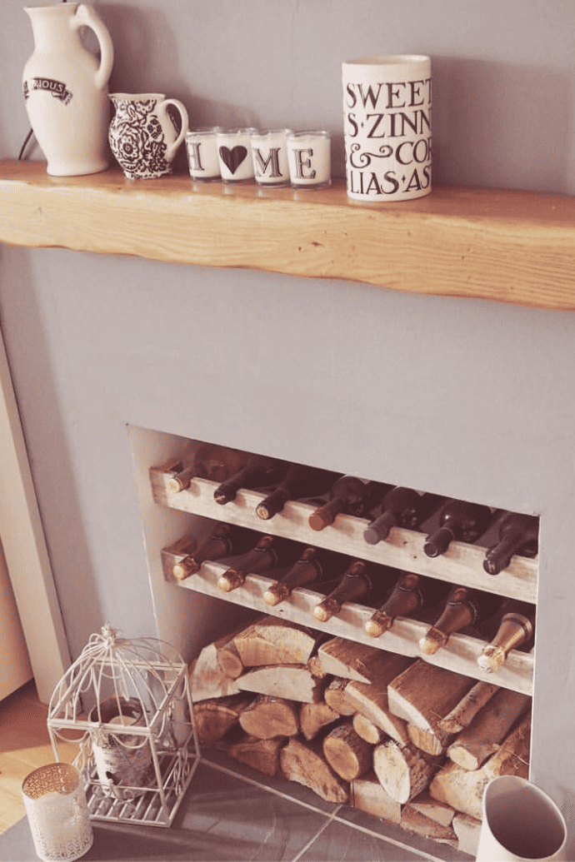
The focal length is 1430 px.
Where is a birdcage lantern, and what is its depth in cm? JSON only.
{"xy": [128, 727], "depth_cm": 226.6}
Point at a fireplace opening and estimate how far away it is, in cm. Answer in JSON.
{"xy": [351, 651], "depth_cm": 225.2}
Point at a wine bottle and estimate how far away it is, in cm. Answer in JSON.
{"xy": [407, 600], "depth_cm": 218.2}
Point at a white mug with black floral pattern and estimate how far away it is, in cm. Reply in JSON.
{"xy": [145, 133], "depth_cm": 199.5}
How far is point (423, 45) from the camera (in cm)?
182.0
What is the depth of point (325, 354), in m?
2.004
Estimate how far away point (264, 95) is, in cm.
194.6
